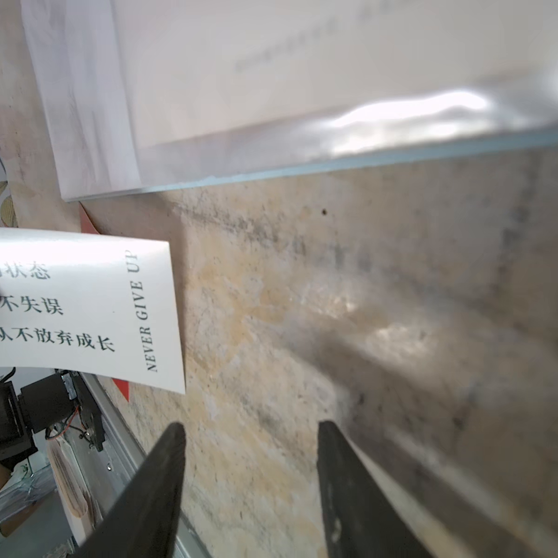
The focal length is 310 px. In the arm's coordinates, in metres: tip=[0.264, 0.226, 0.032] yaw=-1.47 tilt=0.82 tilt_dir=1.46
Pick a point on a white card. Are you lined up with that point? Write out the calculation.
White card: pixel (84, 310)
Going straight down, the gripper lands at: (300, 405)
Gap right in the image ≈ -0.115 m
Gap up in the image ≈ 0.006 m
Image right, in the arm's axes = (cos(yaw), sin(yaw)) = (cos(-1.47), sin(-1.47)) = (0.101, -0.995)
Image up, in the arm's axes = (-sin(yaw), cos(yaw)) = (0.995, 0.101)
Move = gap right × image right + gap up × image up = -0.115 × (0.101, -0.995) + 0.006 × (0.995, 0.101) = (-0.006, 0.115) m
Goal = tip + move = (0.264, 0.226) + (-0.006, 0.115) = (0.258, 0.341) m
Distance to move = √((-0.006)² + 0.115²) = 0.115 m
Lined up (within 0.02 m)? 0.115 ≥ 0.02, so no
